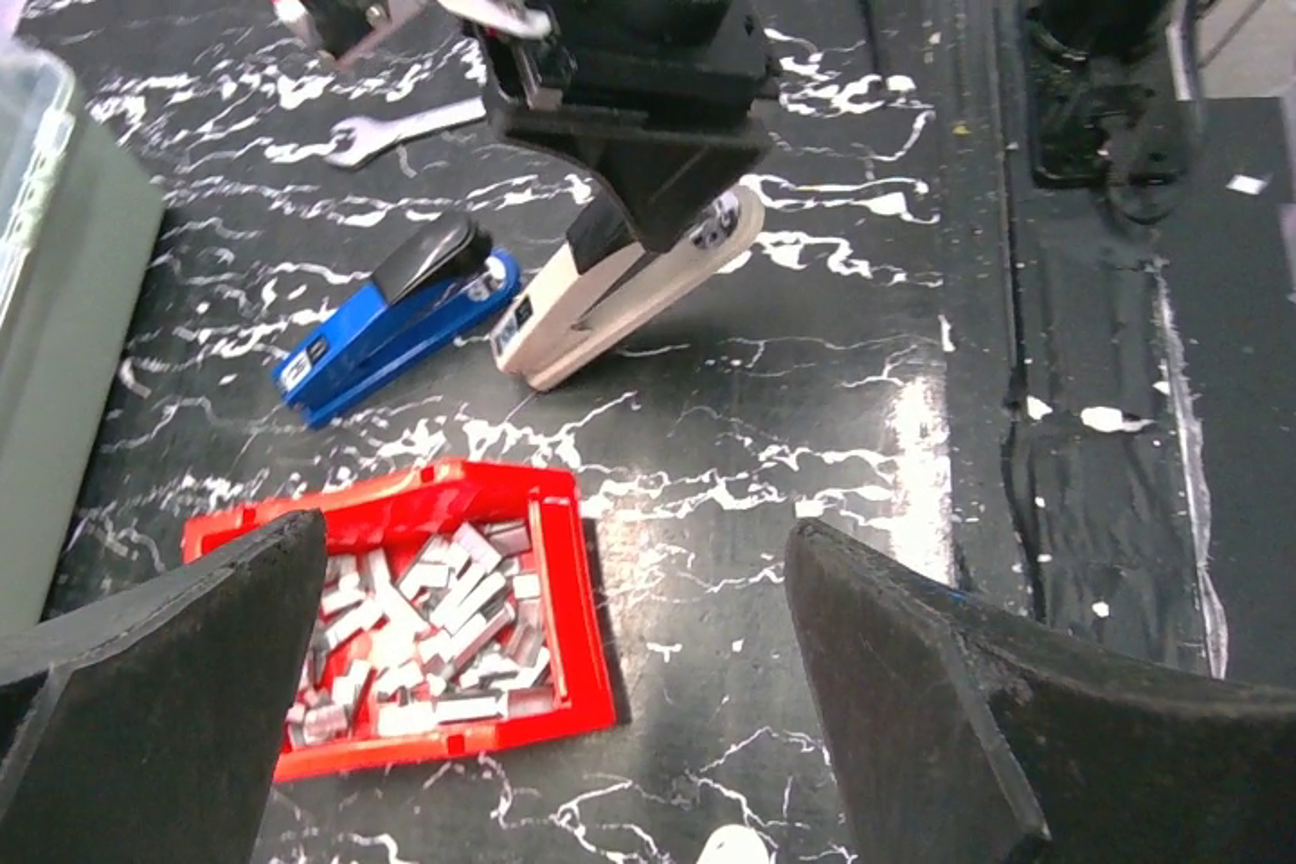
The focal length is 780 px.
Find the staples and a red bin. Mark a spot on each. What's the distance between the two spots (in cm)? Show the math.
Staples: pixel (429, 630), depth ≈ 39.6 cm
Red bin: pixel (584, 594), depth ≈ 36.6 cm
Offset in the image plane ≈ 8.2 cm
Depth offset = 39.6 − 36.6 = 3.0 cm
Total distance = √(offset in the image plane² + depth offset²) = √(8.2² + 3.0²) = 8.7 cm
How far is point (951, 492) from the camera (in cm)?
37.3
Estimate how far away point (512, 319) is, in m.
0.398
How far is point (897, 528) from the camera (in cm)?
37.2
